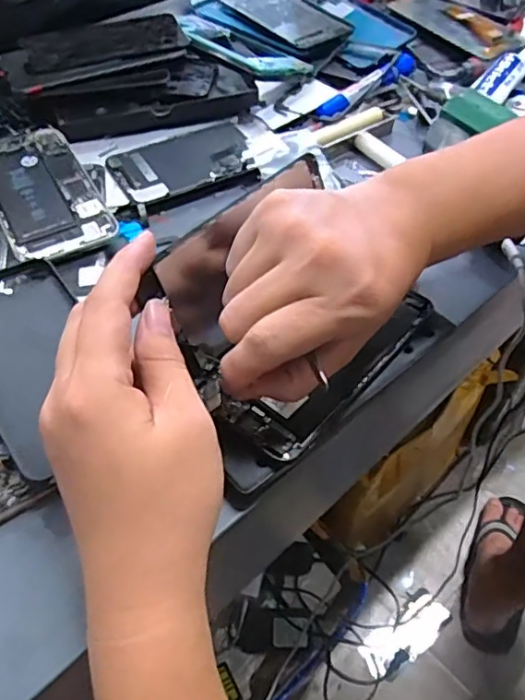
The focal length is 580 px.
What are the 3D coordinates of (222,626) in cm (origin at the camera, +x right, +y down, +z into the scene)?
(-5.0, 35.2, 72.2)

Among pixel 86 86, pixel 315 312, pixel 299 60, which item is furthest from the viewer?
pixel 299 60

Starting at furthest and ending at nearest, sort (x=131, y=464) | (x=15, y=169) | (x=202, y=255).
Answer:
(x=15, y=169) → (x=202, y=255) → (x=131, y=464)

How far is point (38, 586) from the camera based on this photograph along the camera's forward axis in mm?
282

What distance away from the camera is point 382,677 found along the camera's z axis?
89.1cm

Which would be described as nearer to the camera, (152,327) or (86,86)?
(152,327)

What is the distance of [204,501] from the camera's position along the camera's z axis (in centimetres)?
25.0

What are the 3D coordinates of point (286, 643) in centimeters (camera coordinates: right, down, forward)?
(3.0, 36.4, 70.4)

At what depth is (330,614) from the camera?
0.736 metres

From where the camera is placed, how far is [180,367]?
27.5 cm

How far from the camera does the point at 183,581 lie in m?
0.236

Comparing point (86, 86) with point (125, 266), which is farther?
point (86, 86)

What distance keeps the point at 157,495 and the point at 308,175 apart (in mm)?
225

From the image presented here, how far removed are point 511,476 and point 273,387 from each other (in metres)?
0.951

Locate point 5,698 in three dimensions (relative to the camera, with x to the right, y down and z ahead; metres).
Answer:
(-0.113, 0.154, 0.249)

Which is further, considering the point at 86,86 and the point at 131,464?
the point at 86,86

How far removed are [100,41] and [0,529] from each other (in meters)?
0.451

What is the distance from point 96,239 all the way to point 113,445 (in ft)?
0.750

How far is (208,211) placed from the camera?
474mm

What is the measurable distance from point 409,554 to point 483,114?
75.4 cm

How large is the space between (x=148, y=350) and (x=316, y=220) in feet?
0.331

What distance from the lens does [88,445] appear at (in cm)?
23.6

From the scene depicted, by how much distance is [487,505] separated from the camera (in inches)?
40.99
